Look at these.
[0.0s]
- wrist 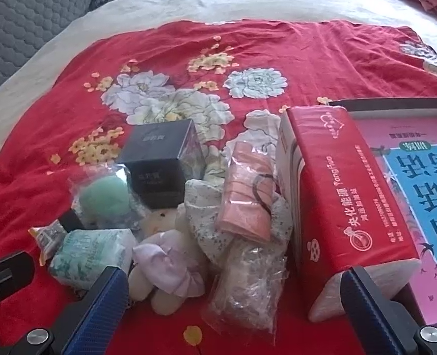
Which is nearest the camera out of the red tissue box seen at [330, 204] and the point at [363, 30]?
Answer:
red tissue box seen at [330, 204]
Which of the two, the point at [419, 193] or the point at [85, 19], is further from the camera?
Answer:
point at [85, 19]
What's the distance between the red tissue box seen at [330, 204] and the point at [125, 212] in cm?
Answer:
18.6
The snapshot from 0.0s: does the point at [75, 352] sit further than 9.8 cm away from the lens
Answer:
nope
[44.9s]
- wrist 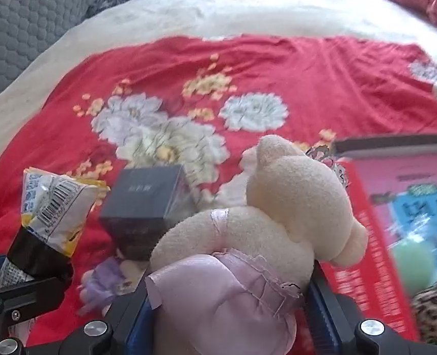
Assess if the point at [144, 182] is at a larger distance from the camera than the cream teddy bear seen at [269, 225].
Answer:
yep
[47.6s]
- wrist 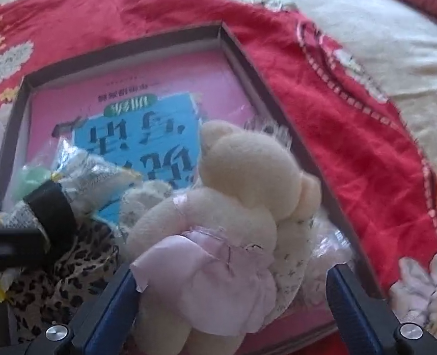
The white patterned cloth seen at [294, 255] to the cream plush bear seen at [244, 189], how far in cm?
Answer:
3.8
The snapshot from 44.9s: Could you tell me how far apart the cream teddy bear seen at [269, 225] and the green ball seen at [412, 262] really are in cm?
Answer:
20.9
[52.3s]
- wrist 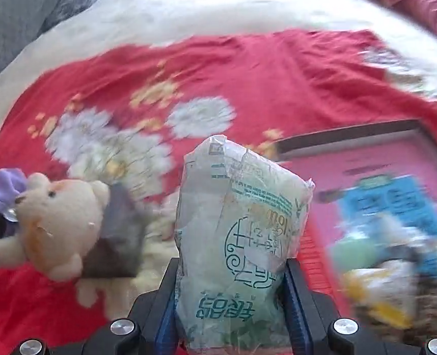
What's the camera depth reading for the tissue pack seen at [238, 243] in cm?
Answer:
9.8
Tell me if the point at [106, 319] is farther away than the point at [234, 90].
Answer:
nope
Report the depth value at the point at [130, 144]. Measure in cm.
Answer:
45.7
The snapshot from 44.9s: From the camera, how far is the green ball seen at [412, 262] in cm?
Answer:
23.3
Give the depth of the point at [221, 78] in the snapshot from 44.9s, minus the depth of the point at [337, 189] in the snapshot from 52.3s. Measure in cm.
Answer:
21.8
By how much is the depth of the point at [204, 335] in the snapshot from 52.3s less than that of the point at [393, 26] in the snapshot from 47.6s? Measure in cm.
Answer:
28.9
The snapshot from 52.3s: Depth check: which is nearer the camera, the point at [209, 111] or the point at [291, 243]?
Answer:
point at [291, 243]
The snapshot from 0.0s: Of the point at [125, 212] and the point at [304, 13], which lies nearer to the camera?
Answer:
point at [125, 212]
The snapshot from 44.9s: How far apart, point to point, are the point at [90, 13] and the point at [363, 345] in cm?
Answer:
148.2
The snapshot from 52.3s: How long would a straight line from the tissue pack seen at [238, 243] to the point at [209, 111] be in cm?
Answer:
41.1
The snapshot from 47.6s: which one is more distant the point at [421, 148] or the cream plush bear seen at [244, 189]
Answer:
point at [421, 148]
